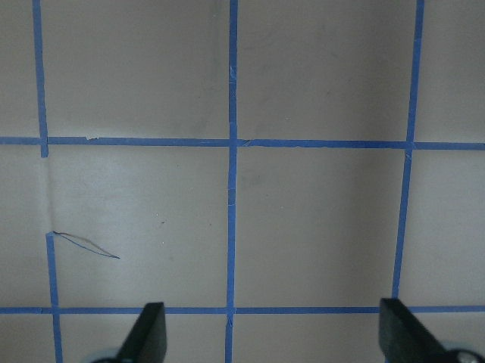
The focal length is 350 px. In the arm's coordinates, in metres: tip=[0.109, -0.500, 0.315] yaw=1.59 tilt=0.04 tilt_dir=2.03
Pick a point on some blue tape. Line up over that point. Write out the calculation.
Blue tape: pixel (42, 116)
Spot straight below the gripper: (245, 202)
Error right in the picture ~ -0.257 m
Error up in the picture ~ 0.120 m
Picture right, in the arm's axes = (cos(yaw), sin(yaw)) = (cos(1.59), sin(1.59)) = (-0.019, 1.000)
Picture up, in the arm's axes = (-sin(yaw), cos(yaw)) = (-1.000, -0.019)
Move = error right * picture right + error up * picture up = -0.257 * (-0.019, 1.000) + 0.120 * (-1.000, -0.019) = (-0.115, -0.259) m
Goal = tip + move = (0.109, -0.500) + (-0.115, -0.259) = (-0.006, -0.759) m
Length of the move = sqrt((-0.115)**2 + (-0.259)**2) = 0.283 m
Lined up before moving (within 0.02 m)? 0.283 >= 0.02, so no
